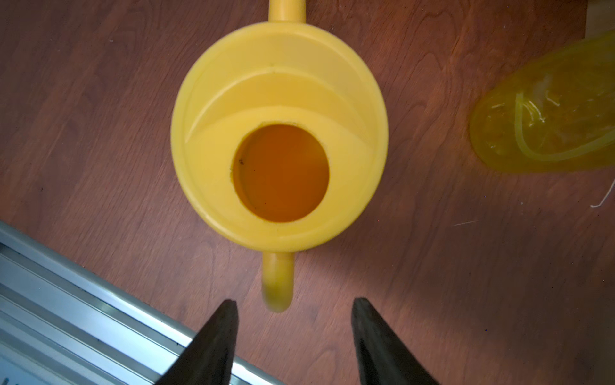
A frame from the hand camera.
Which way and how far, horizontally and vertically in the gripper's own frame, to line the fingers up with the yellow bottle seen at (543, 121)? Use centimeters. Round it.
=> 19 centimeters to the right, 6 centimeters up
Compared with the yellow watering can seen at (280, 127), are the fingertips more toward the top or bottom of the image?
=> Bottom
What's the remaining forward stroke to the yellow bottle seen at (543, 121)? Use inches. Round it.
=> 4 inches
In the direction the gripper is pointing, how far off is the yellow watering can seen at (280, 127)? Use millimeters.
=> 38 millimeters
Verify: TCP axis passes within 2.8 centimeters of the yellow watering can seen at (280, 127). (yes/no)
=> No
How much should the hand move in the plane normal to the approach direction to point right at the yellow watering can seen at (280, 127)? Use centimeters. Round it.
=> 1 centimeter to the left, 7 centimeters up
